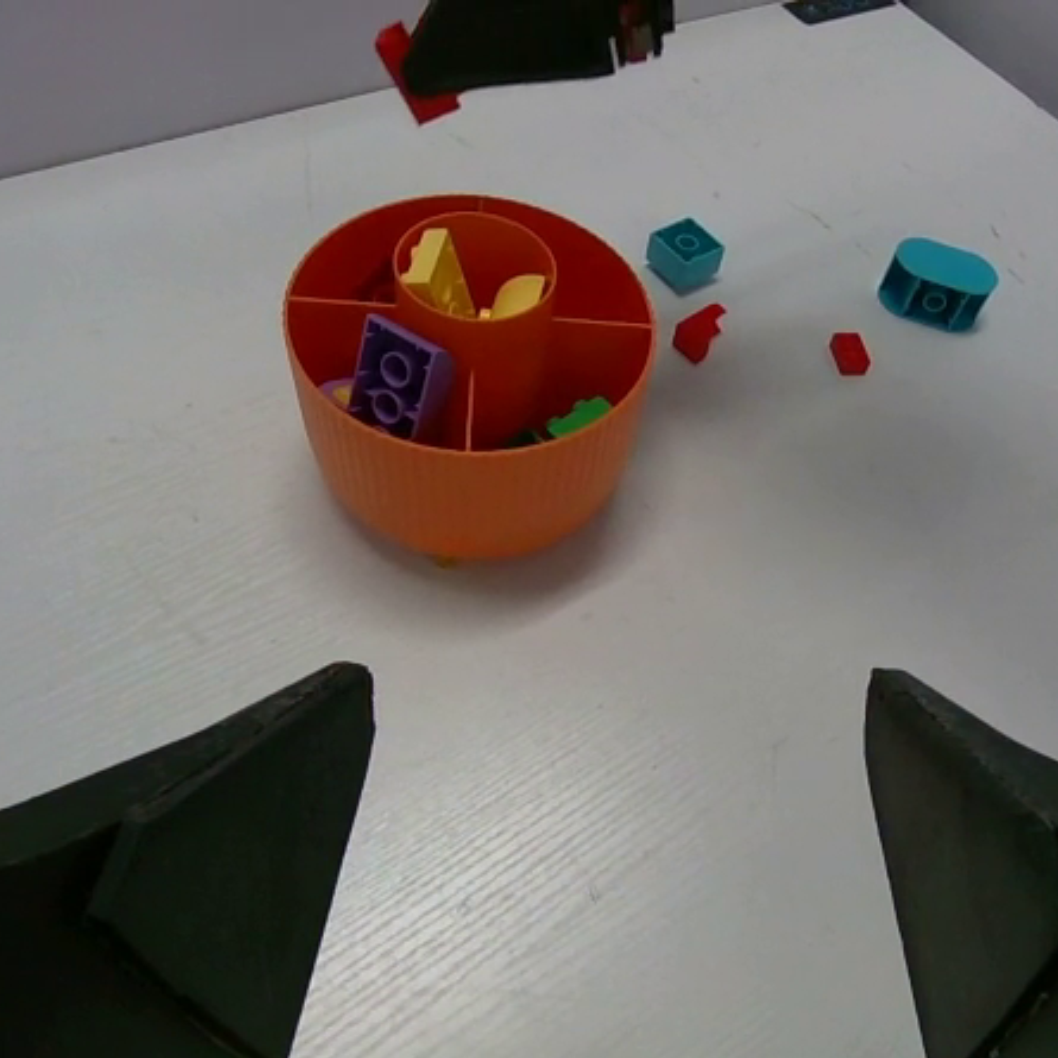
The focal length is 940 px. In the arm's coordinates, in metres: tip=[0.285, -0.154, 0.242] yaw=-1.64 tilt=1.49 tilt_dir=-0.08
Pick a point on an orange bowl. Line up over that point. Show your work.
Orange bowl: at (445, 498)
Going straight down, the gripper lands at: (528, 985)
Error right in the image ≈ -0.049 m
Error up in the image ≈ 0.159 m
Image right, in the arm's axes = (cos(yaw), sin(yaw)) = (cos(-1.64), sin(-1.64)) = (-0.069, -0.998)
Image up, in the arm's axes = (-sin(yaw), cos(yaw)) = (0.998, -0.069)
Move = error right × image right + error up × image up = -0.049 × (-0.069, -0.998) + 0.159 × (0.998, -0.069) = (0.162, 0.038) m
Goal = tip + move = (0.285, -0.154) + (0.162, 0.038) = (0.447, -0.116) m
Distance to move = √(0.162² + 0.038²) = 0.166 m
Lined up before moving (within 0.02 m)? 0.166 ≥ 0.02, so no
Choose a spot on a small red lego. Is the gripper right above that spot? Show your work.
Small red lego: at (847, 350)
Going straight down, the gripper lands at: (528, 985)
Error right in the image ≈ 0.154 m
Error up in the image ≈ 0.341 m
Image right, in the arm's axes = (cos(yaw), sin(yaw)) = (cos(-1.64), sin(-1.64)) = (-0.069, -0.998)
Image up, in the arm's axes = (-sin(yaw), cos(yaw)) = (0.998, -0.069)
Move = error right × image right + error up × image up = 0.154 × (-0.069, -0.998) + 0.341 × (0.998, -0.069) = (0.330, -0.177) m
Goal = tip + move = (0.285, -0.154) + (0.330, -0.177) = (0.615, -0.331) m
Distance to move = √(0.330² + (-0.177)²) = 0.374 m
Lined up (within 0.02 m)? 0.374 ≥ 0.02, so no
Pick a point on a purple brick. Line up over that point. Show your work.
Purple brick: at (405, 374)
Going straight down, the gripper lands at: (528, 985)
Error right in the image ≈ -0.069 m
Error up in the image ≈ 0.196 m
Image right, in the arm's axes = (cos(yaw), sin(yaw)) = (cos(-1.64), sin(-1.64)) = (-0.069, -0.998)
Image up, in the arm's axes = (-sin(yaw), cos(yaw)) = (0.998, -0.069)
Move = error right × image right + error up × image up = -0.069 × (-0.069, -0.998) + 0.196 × (0.998, -0.069) = (0.200, 0.055) m
Goal = tip + move = (0.285, -0.154) + (0.200, 0.055) = (0.485, -0.099) m
Distance to move = √(0.200² + 0.055²) = 0.207 m
Lined up before moving (within 0.02 m)? 0.207 ≥ 0.02, so no
